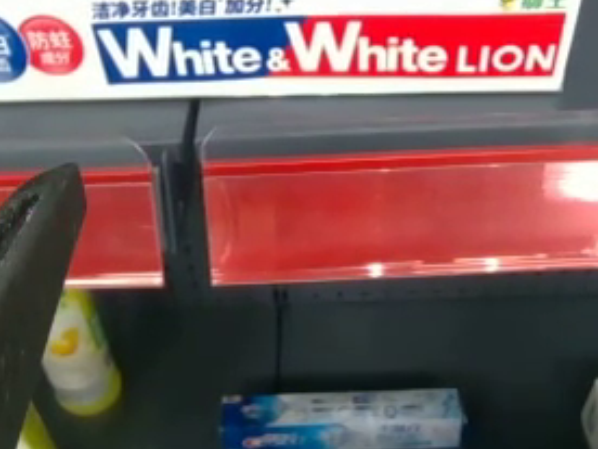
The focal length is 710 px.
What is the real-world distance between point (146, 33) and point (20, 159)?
0.186 ft

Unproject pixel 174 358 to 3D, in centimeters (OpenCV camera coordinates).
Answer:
(-11.7, 12.7, 66.8)

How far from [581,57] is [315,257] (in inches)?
4.82

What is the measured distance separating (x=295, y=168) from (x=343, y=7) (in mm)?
52

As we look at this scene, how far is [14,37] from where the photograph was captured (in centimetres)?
23.1

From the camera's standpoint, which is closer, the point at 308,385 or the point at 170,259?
the point at 170,259

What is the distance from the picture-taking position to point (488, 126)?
0.226 m

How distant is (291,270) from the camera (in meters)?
0.232

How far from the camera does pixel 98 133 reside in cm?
23.0

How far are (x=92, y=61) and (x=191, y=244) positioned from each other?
0.226ft

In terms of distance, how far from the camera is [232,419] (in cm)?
58.5

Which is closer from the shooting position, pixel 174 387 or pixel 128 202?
pixel 128 202

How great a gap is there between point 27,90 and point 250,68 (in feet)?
0.254

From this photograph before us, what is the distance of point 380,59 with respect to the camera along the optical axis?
0.232m

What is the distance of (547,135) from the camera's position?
0.744ft

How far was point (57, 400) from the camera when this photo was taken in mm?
640

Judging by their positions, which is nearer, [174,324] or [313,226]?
[313,226]

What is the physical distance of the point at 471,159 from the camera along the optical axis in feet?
0.732

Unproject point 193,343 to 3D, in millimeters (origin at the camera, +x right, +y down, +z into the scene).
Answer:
(-100, 114, 678)

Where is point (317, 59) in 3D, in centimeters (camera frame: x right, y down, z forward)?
(0.6, -5.4, 23.3)

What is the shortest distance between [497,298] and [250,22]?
21.38 inches
